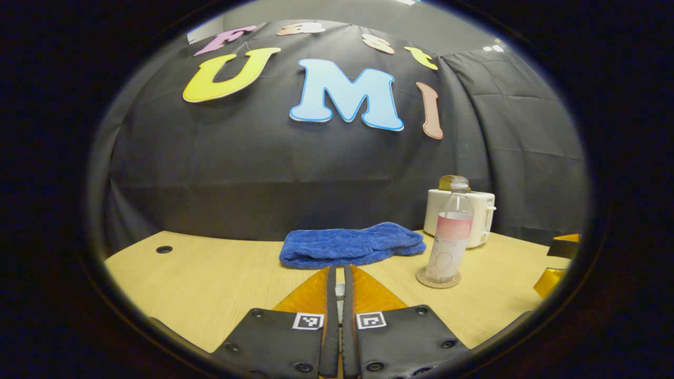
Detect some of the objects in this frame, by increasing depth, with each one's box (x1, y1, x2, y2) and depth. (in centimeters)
- clear plastic bottle: [417, 176, 474, 288]; 21.2 cm
- blue towel: [280, 222, 426, 269]; 33.8 cm
- blue letter M: [290, 59, 403, 131]; 44.0 cm
- brown letter I: [417, 82, 443, 139]; 57.3 cm

